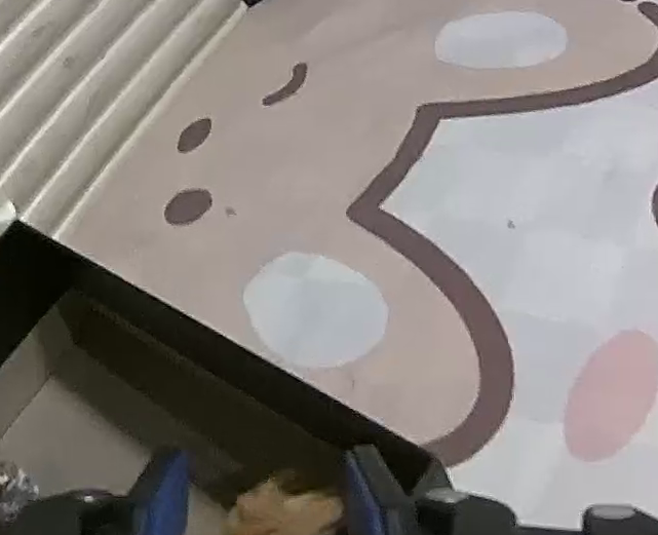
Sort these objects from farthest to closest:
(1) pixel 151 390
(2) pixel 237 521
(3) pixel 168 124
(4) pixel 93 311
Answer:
(3) pixel 168 124
(4) pixel 93 311
(1) pixel 151 390
(2) pixel 237 521

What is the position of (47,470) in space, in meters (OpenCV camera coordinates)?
(-0.113, 0.082, 0.286)

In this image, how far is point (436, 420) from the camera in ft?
0.836

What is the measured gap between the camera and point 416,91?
357 millimetres

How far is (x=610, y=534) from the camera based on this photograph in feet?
0.268

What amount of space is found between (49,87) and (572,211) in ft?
0.817

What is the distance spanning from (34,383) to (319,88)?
0.199 metres

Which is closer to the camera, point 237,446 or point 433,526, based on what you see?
point 433,526

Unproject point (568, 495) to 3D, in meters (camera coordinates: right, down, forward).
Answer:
(0.077, 0.072, 0.226)

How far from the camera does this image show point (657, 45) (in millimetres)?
330

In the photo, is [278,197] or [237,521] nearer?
[237,521]

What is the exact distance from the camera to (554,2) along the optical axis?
36.6 centimetres

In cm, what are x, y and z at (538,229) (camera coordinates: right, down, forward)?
(8.2, -1.5, 29.0)

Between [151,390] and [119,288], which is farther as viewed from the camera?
[151,390]

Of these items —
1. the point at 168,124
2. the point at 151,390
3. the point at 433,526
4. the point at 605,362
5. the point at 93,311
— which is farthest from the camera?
the point at 168,124

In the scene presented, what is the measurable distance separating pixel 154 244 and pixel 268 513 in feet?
0.561

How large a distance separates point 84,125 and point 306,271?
15.3 centimetres

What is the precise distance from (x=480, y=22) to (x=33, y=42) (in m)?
0.223

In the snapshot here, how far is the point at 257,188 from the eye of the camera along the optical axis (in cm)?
34.9

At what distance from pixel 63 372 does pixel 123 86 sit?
167mm

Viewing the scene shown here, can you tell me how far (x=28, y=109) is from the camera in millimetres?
343

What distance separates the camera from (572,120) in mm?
317

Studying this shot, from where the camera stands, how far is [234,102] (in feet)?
1.297
